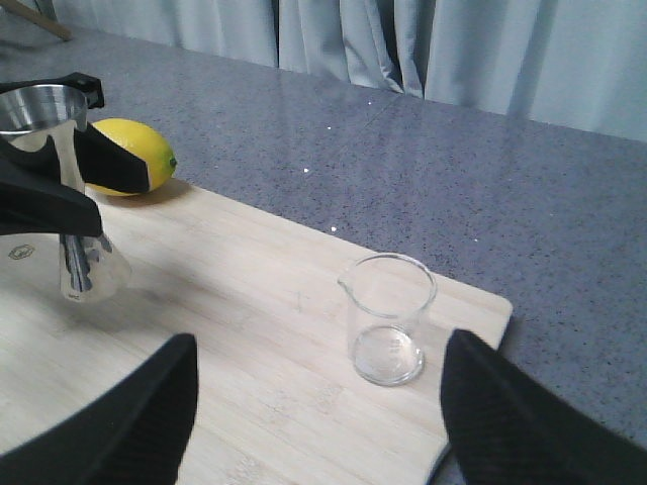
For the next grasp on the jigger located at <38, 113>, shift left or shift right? That's left.
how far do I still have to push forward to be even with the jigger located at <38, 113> The jigger located at <38, 113>: 0.159 metres.
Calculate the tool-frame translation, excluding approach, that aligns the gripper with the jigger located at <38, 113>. It's 0.143 metres left and 0.039 metres up.
